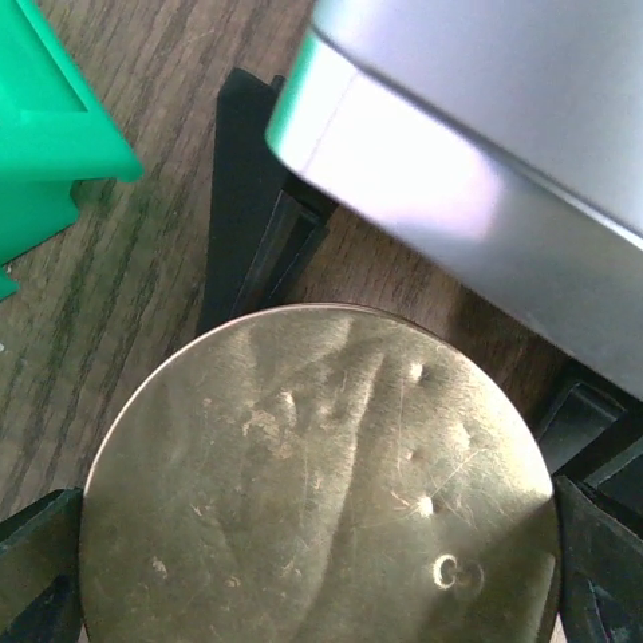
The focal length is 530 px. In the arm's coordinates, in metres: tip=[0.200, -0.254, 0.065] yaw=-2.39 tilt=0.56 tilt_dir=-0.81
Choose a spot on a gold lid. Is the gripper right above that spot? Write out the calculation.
Gold lid: pixel (318, 457)
Spot straight below the gripper: (319, 517)
Offset right in the image ≈ 0.001 m
Offset up in the image ≈ 0.011 m
Image right, in the arm's axes = (cos(yaw), sin(yaw)) = (cos(-2.39), sin(-2.39)) = (-0.731, -0.683)
Image up, in the arm's axes = (-sin(yaw), cos(yaw)) = (0.683, -0.731)
Move = offset right · image right + offset up · image up = 0.001 · (-0.731, -0.683) + 0.011 · (0.683, -0.731) = (0.007, -0.009) m
Goal = tip + move = (0.200, -0.254) + (0.007, -0.009) = (0.207, -0.263) m
Distance to move = √(0.007² + (-0.009)²) = 0.011 m
Lined up (within 0.02 m)? 0.011 < 0.02, so yes
